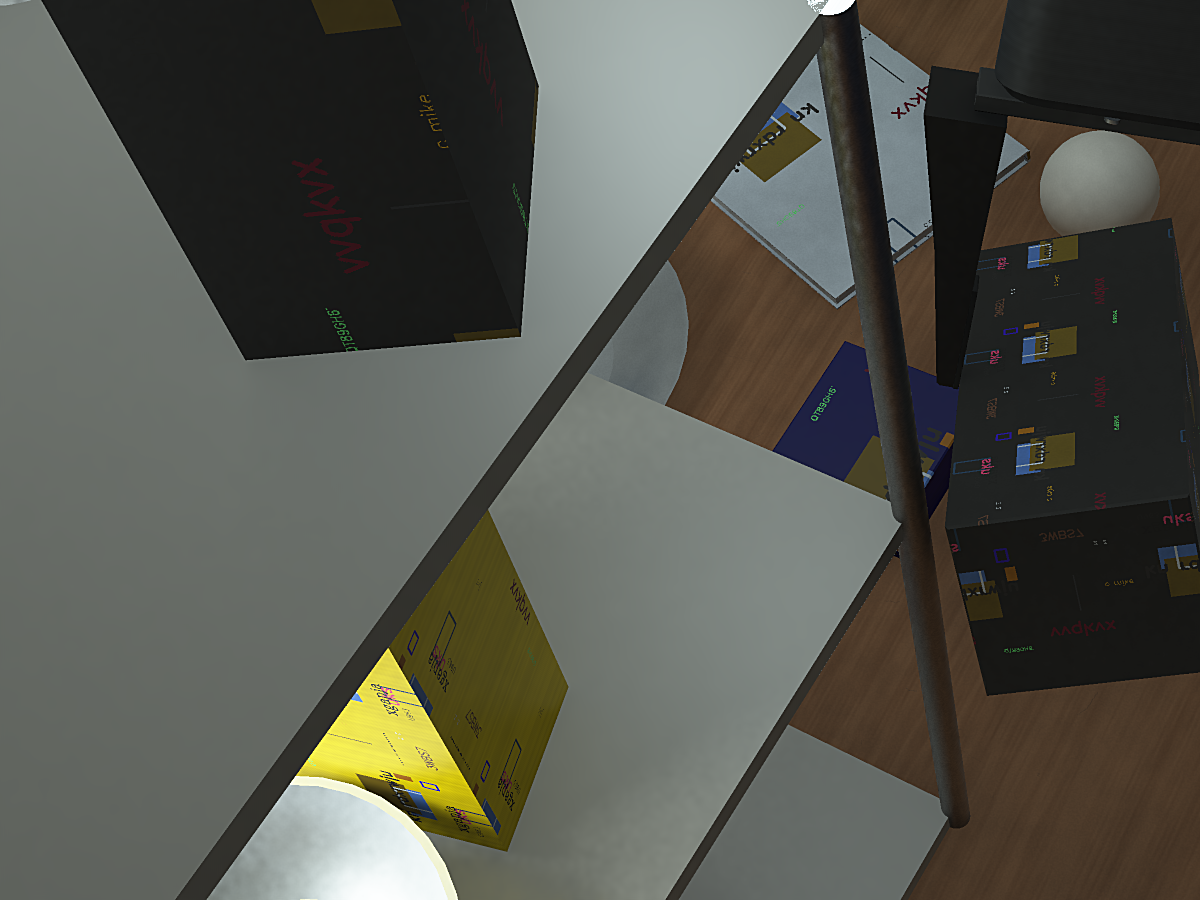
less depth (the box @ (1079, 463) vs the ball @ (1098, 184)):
box
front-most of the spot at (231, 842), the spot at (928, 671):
spot at (231, 842)
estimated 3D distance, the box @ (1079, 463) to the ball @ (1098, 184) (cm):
37.1
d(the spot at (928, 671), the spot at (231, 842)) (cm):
41.8
